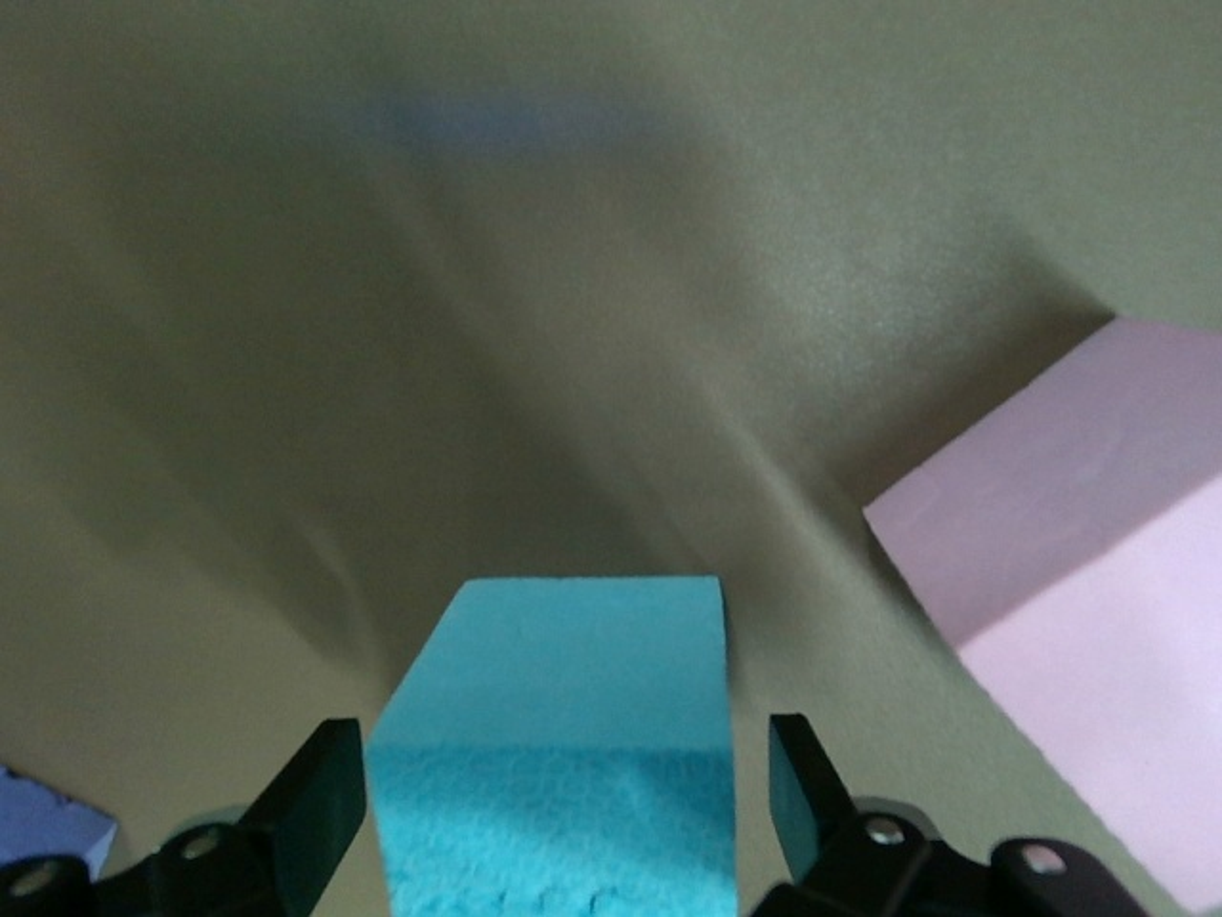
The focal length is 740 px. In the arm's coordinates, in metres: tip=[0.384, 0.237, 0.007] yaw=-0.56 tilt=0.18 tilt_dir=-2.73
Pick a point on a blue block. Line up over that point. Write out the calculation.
Blue block: at (548, 759)
Where the gripper would land: (566, 730)
Error right in the picture ~ 0.005 m, after correcting for the viewing angle (in raw pixels, the point is left of the landing spot)
Error up in the picture ~ 0.027 m, after correcting for the viewing angle (in raw pixels, the point is below the landing spot)
Picture right, in the arm's axes = (cos(yaw), sin(yaw)) = (cos(-0.56), sin(-0.56)) = (0.847, -0.531)
Picture up, in the arm's axes = (-sin(yaw), cos(yaw)) = (0.531, 0.847)
Move = error right * picture right + error up * picture up = 0.005 * (0.847, -0.531) + 0.027 * (0.531, 0.847) = (0.019, 0.020) m
Target = tip + move = (0.384, 0.237) + (0.019, 0.020) = (0.403, 0.257) m
Distance to move = sqrt(0.019**2 + 0.020**2) = 0.028 m
Lined up already (within 0.02 m)? 0.028 >= 0.02, so no
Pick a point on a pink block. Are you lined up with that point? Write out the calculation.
Pink block: at (1054, 539)
Where the gripper would land: (566, 730)
Error right in the picture ~ 0.080 m
Error up in the picture ~ 0.061 m
Picture right, in the arm's axes = (cos(yaw), sin(yaw)) = (cos(-0.56), sin(-0.56)) = (0.847, -0.531)
Picture up, in the arm's axes = (-sin(yaw), cos(yaw)) = (0.531, 0.847)
Move = error right * picture right + error up * picture up = 0.080 * (0.847, -0.531) + 0.061 * (0.531, 0.847) = (0.100, 0.009) m
Target = tip + move = (0.384, 0.237) + (0.100, 0.009) = (0.484, 0.246) m
Distance to move = sqrt(0.100**2 + 0.009**2) = 0.100 m
Lined up (within 0.02 m)? 0.100 >= 0.02, so no
